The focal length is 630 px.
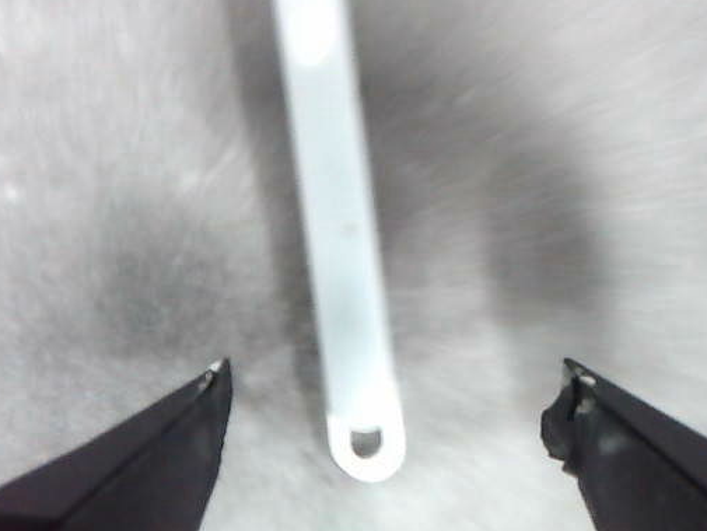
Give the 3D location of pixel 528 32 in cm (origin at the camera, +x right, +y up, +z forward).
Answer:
(5.7, 7.6, 20.4)

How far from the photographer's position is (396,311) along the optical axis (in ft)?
0.623

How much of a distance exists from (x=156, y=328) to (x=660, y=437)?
0.456 feet

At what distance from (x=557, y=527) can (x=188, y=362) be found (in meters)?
0.117

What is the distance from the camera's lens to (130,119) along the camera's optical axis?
19.6 cm

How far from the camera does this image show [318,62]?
7.07 inches

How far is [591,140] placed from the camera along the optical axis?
0.655 ft

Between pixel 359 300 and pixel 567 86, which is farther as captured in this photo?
pixel 567 86

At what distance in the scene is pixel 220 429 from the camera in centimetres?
12.5

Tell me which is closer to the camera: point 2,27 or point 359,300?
point 359,300

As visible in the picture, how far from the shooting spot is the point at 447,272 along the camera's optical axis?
7.57 inches

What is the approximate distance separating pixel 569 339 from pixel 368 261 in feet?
0.220

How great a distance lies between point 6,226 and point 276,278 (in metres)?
0.078

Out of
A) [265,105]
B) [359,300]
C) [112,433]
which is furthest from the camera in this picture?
[265,105]

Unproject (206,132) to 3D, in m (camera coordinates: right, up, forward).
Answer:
(-0.044, 0.040, 0.196)

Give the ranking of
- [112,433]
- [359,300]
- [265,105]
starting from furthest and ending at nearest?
1. [265,105]
2. [359,300]
3. [112,433]

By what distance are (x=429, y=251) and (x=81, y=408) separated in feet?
0.354

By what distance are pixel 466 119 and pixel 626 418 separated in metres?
0.122

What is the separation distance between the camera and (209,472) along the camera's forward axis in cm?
12.1

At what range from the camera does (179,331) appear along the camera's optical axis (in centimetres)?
18.8

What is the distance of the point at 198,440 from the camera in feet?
0.376

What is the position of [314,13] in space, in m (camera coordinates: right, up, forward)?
(-0.011, 0.071, 0.180)
